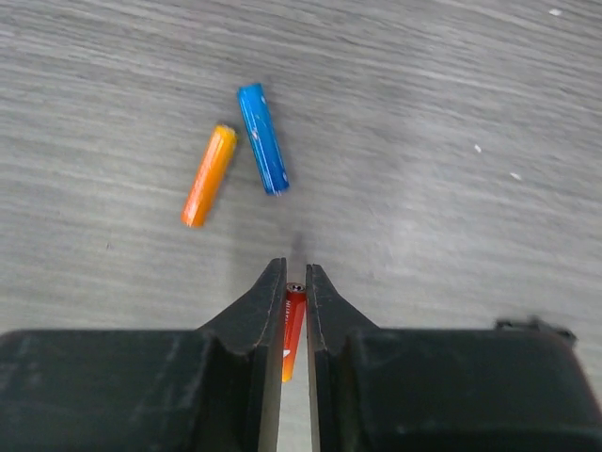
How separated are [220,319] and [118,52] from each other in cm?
11.7

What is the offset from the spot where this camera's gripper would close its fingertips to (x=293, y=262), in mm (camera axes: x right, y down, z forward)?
(-1, -2, 16)

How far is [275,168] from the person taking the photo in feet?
0.477

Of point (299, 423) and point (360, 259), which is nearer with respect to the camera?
point (360, 259)

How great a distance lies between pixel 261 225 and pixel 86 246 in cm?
7.8

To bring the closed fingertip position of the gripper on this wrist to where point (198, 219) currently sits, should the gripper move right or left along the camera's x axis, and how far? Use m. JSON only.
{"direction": "left", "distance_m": 0.040}

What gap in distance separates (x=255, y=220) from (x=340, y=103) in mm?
61

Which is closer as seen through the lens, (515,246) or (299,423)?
(515,246)

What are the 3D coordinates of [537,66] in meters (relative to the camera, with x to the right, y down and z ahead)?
(0.095, -0.064, 0.147)

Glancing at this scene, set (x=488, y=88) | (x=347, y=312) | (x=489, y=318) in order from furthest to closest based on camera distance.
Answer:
(x=489, y=318)
(x=488, y=88)
(x=347, y=312)

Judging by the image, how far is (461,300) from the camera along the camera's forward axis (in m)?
0.172

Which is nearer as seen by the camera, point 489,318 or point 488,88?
point 488,88

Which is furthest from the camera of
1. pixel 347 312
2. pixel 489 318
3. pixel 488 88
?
pixel 489 318

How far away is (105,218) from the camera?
158 mm

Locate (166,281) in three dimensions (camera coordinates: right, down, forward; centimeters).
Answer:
(-6.1, 2.5, 16.6)

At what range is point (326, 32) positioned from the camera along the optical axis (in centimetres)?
14.2

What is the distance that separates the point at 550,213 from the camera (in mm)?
163

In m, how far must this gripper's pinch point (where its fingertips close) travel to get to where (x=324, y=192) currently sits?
0.035

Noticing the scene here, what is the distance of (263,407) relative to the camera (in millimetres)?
65

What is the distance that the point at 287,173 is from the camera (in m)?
0.155

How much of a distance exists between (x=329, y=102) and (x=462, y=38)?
0.188 ft

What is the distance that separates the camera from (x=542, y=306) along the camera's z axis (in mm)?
174

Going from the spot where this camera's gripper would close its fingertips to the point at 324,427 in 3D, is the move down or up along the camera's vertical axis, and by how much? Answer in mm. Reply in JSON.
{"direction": "down", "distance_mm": 20}

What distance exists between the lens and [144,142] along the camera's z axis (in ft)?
0.494

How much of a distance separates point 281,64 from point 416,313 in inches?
4.92

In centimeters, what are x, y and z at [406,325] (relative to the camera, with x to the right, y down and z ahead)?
(5.0, 4.7, 17.5)

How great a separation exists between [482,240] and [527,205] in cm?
2.4
